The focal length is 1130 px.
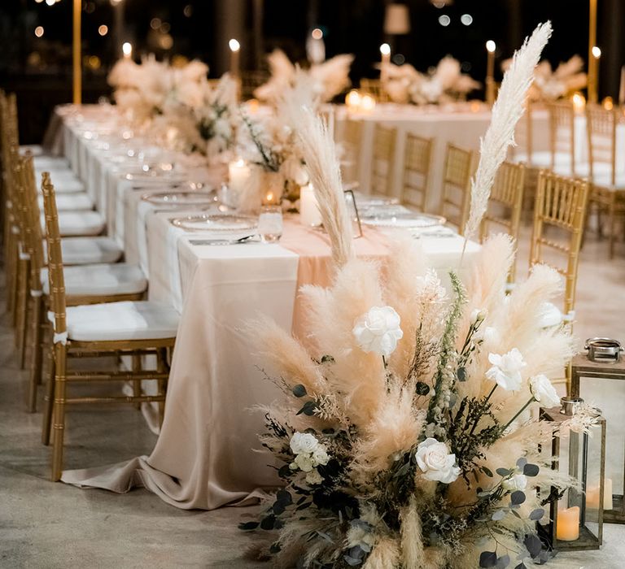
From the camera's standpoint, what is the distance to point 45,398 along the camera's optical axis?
12.4 feet

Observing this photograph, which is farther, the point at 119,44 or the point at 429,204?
the point at 119,44

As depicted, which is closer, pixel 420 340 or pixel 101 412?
pixel 420 340

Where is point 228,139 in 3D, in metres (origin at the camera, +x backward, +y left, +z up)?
(-5.16, 0.39, 0.67)

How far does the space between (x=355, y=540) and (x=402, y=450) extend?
228 mm

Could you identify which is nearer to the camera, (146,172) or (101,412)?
(101,412)

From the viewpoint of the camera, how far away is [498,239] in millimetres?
2674

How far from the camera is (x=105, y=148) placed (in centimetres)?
643

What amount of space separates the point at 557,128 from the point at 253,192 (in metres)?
5.17

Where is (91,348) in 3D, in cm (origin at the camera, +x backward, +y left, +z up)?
(-350, 69, -20)

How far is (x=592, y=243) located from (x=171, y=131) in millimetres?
2988

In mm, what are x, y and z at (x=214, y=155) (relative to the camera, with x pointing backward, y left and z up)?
(-5180, 451, 594)

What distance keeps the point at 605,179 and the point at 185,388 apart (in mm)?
4705

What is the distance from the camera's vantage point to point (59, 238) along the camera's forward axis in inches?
137

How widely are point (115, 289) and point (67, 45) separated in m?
10.7

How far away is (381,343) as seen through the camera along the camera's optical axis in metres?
2.49

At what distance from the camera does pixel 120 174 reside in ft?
17.4

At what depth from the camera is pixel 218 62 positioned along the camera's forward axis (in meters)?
13.4

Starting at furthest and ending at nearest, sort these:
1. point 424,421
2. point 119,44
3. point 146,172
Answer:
1. point 119,44
2. point 146,172
3. point 424,421

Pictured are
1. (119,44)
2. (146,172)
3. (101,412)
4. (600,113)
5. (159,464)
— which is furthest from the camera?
(119,44)

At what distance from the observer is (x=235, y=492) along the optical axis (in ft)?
10.8

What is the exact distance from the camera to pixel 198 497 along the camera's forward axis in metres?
3.24

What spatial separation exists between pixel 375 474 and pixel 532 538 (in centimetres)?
43
